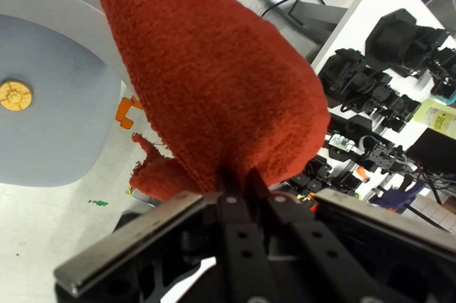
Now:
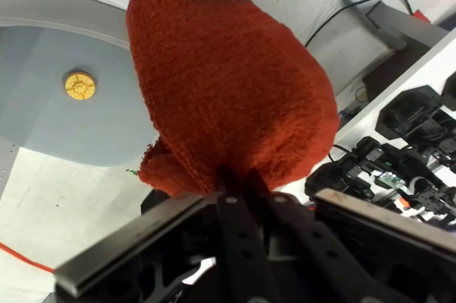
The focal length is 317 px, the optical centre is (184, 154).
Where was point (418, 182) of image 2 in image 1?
[366, 140]
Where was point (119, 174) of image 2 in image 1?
[81, 207]
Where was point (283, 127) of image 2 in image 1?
moved
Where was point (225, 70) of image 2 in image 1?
moved
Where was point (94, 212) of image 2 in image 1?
[60, 255]
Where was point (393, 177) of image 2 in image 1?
[342, 139]
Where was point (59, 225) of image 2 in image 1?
[22, 277]
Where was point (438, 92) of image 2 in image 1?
[362, 54]
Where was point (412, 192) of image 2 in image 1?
[362, 151]
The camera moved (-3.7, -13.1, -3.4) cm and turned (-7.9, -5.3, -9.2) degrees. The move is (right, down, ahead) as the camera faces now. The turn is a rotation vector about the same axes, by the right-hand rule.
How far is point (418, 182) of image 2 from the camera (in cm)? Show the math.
In image 1: (366, 140)
Lens distortion: small
Without the rotation = (366, 140) rotated by (7.9, 5.3, 9.2) degrees = (413, 128)
Parallax in y = 128 − 182 = -54 px
Pixels from centre = 128 − 154 = -26 px
Depth = (focal length × move down − pixels from centre × move ahead) ÷ parallax = (317 × (-13.1) − (-26) × (-3.4)) ÷ (-54) = (-4152.7 − 88.4) ÷ (-54) = -4241.1 ÷ (-54) = 78.5 cm
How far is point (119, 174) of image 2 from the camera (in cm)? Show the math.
In image 1: (81, 207)
Lens distortion: small
Without the rotation = (81, 207) rotated by (7.9, 5.3, 9.2) degrees = (110, 148)
Parallax in y = 148 − 174 = -26 px
Pixels from centre = 148 − 154 = -6 px
Depth = (focal length × move down − pixels from centre × move ahead) ÷ parallax = (317 × (-13.1) − (-6) × (-3.4)) ÷ (-26) = (-4152.7 − 20.4) ÷ (-26) = -4173.1 ÷ (-26) = 160.5 cm
